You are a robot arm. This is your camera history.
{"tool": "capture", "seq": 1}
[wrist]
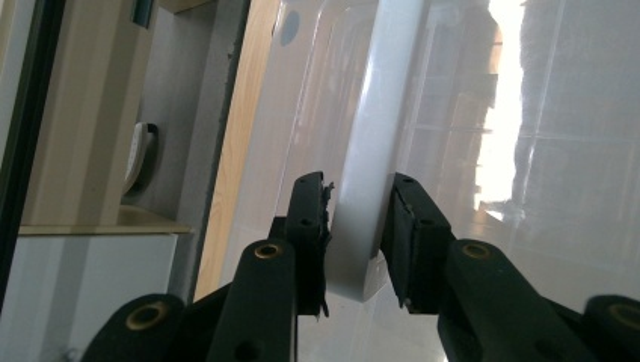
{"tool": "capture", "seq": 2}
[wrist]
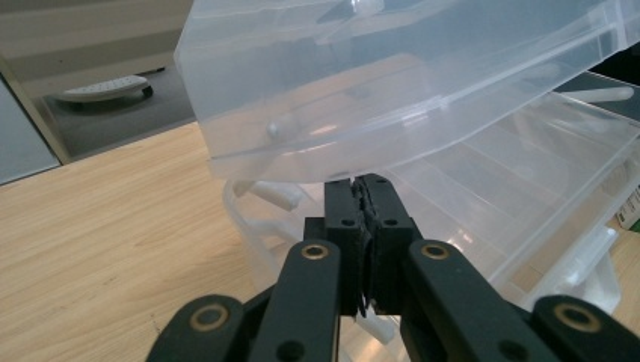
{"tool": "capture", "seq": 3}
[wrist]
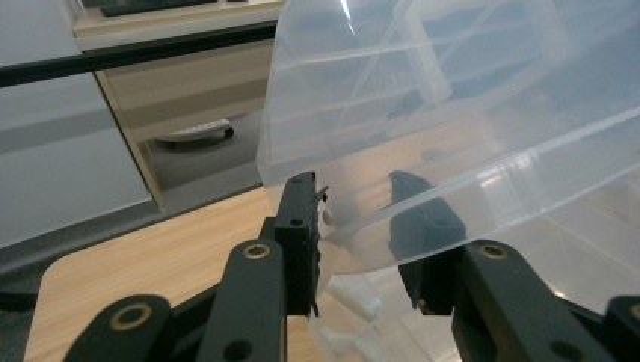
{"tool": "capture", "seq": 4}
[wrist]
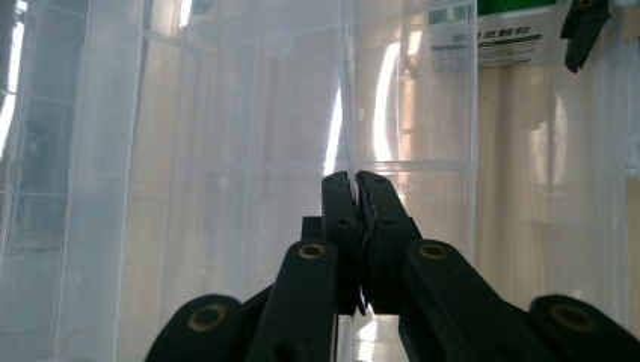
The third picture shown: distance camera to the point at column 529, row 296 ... 2.4 in.
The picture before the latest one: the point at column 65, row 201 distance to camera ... 48.2 in.
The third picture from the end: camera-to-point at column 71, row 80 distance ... 45.1 in.
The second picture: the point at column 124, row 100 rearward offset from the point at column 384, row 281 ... 65.4 in.
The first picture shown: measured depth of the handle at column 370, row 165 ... 3.7 in.
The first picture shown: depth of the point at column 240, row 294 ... 2.4 in.
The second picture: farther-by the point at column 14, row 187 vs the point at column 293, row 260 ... 11.9 in.
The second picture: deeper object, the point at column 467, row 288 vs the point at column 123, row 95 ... The point at column 123, row 95.
